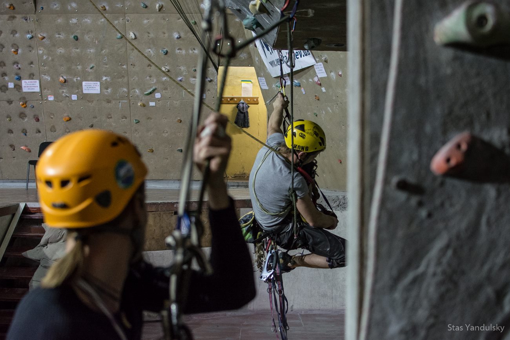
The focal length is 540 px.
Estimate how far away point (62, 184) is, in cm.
159.7
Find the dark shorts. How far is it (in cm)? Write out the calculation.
Pixel: (315, 243)
Opposite edges: (277, 233), (345, 252)
Apparent size = sqrt((345 - 277)^2 + (252 - 233)^2) = 71 px
Real size: about 42.6 cm
Distance from the camera = focal length * real size / apparent size = 540 * 42.6 / 71 = 324.0 cm
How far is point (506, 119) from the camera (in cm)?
139.1
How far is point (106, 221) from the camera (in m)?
1.619
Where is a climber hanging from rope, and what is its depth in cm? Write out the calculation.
Pixel: (281, 200)
Opposite edges: (276, 97), (310, 266)
Apparent size = sqrt((310 - 276)^2 + (266 - 97)^2) = 172 px
Real size: about 104.2 cm
Distance from the camera = focal length * real size / apparent size = 540 * 104.2 / 172 = 327.1 cm
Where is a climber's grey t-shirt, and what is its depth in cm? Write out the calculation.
Pixel: (273, 185)
Opposite edges: (272, 229), (275, 134)
Apparent size = sqrt((275 - 272)^2 + (229 - 134)^2) = 95 px
Real size: about 55.6 cm
Distance from the camera = focal length * real size / apparent size = 540 * 55.6 / 95 = 316.0 cm
